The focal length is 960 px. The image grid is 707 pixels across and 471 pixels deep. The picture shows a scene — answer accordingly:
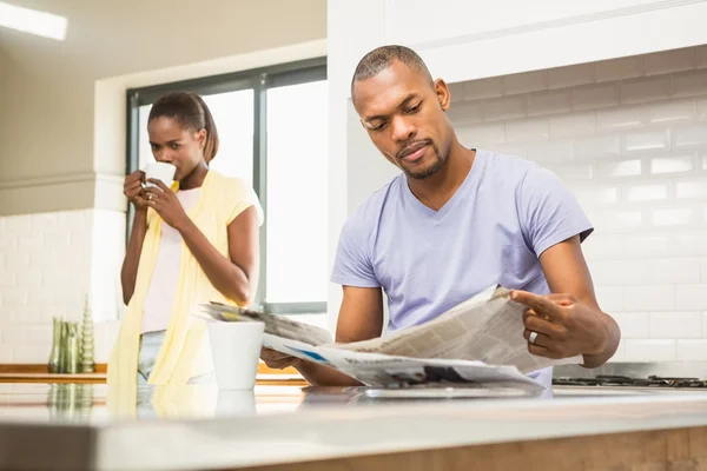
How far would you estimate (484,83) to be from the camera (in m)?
2.96

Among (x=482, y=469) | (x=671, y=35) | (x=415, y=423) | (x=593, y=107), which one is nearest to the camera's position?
(x=415, y=423)

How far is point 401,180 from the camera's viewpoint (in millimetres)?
1828

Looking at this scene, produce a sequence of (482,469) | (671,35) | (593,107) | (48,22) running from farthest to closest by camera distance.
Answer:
(48,22)
(593,107)
(671,35)
(482,469)

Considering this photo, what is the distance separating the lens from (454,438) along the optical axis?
63cm

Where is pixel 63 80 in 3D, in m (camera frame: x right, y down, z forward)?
(-1.55, -0.83, 5.14)

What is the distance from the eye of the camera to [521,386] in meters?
1.02

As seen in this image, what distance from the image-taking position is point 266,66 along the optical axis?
15.6ft

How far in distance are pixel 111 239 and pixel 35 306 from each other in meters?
0.54

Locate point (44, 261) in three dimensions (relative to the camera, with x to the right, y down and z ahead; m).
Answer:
(-1.66, 0.14, 5.16)

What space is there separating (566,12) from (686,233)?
71 centimetres

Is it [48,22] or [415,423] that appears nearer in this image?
[415,423]

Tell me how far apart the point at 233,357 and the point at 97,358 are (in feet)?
13.0

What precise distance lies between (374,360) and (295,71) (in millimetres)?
3876

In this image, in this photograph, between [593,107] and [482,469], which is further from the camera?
[593,107]

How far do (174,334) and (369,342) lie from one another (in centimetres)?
175

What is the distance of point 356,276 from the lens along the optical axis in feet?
5.99

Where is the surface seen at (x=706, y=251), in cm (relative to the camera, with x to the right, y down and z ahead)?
(97, 4, 264)

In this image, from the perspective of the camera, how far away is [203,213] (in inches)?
112

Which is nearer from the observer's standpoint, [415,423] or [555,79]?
[415,423]

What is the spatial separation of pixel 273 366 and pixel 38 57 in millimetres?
4346

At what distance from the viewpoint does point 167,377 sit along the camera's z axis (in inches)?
103

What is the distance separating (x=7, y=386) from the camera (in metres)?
1.29
